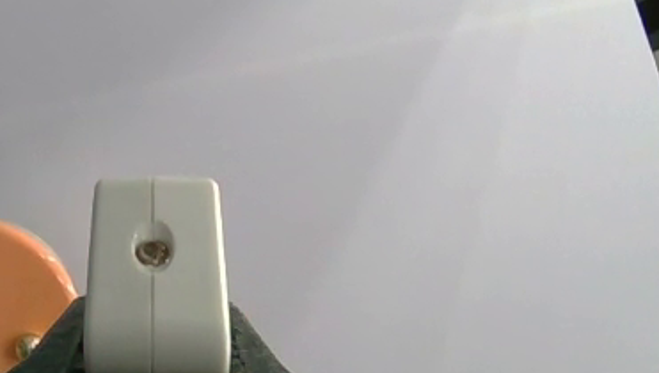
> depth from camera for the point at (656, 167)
I'd estimate 97 centimetres.
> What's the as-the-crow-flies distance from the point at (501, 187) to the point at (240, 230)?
About 30 centimetres, straight-line.
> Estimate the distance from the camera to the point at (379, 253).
Somewhere near 87 centimetres.
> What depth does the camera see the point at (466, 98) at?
91 centimetres, roughly.
